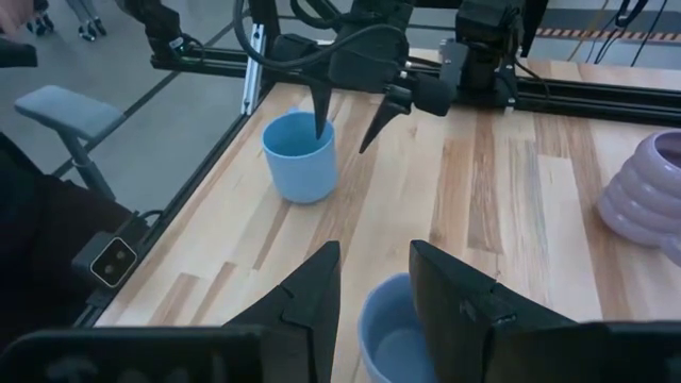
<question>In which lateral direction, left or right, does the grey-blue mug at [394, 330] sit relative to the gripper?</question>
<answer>right</answer>
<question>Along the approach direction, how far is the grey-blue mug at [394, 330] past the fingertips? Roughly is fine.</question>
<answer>around 0.16 m</answer>
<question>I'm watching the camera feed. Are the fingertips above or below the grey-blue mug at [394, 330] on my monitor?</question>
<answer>above</answer>
